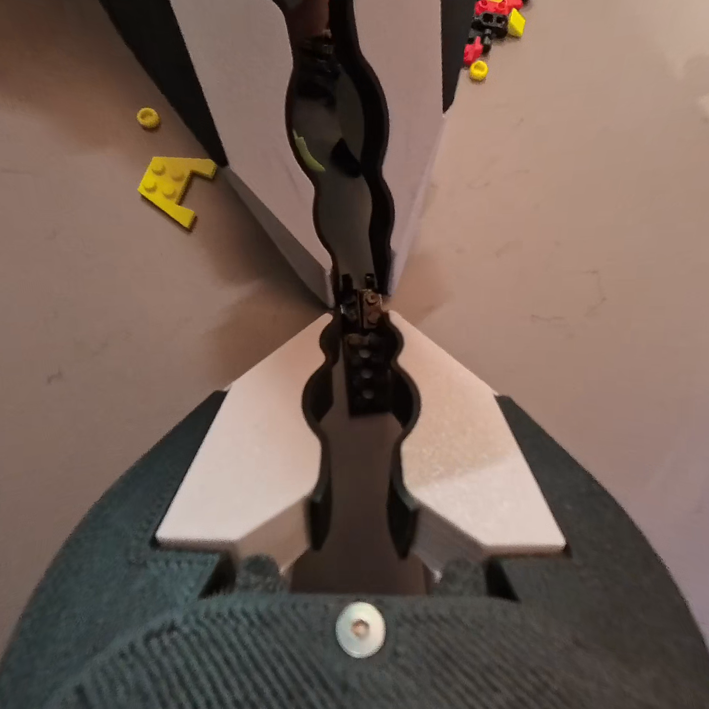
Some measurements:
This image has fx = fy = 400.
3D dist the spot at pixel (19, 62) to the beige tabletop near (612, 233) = 26.3 cm
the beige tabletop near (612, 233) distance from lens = 17.4 cm
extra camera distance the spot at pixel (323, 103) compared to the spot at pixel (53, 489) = 2.9 cm
